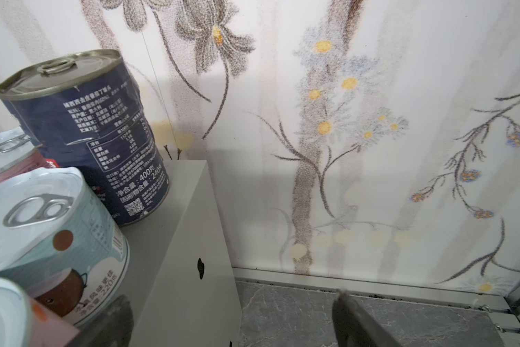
**Question:** how far r the fingers from the tall dark can at (72,98)
Round it.
**Answer:** 13 centimeters

**Question:** fingertips to the metal tin at (37,233), forward component along the gripper's pointing direction only? Round it.
**Answer:** 3 centimeters

**Question:** distance from camera to the pink can at (5,155)? Round it.
**Answer:** 18 centimeters

**Question:** From the jaws, how far left or right is the pink can at (5,155)? Round it.
**Answer:** 17 centimeters left

**Question:** How much should the claw move across and up or down to aim at the metal tin at (37,233)? Round it.
**Answer:** 9 centimeters left; 1 centimeter up

**Question:** Looking at this wrist-camera photo, should the end effector go up or down to be pointed right at the pink can at (5,155)?
**Answer:** Up

